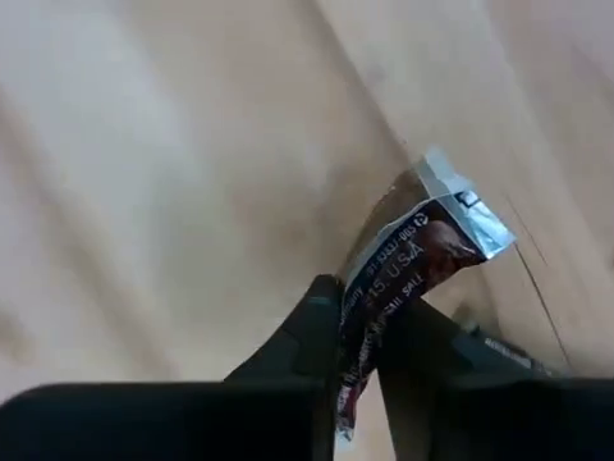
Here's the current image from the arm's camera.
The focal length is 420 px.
How far back is the point at x=166, y=256 relative to the point at x=599, y=146, as seen by the camera? 2.6 cm
How far back is the point at x=573, y=341 relative to the point at x=461, y=369, as seen by the camera? 6.0 cm
How far back is the point at x=44, y=352 relative to the point at x=352, y=88, as seen by the camera? 3.4 cm
I need the actual distance from the point at x=599, y=146 to the point at x=573, y=341, not the on-screen one. 5.8 cm
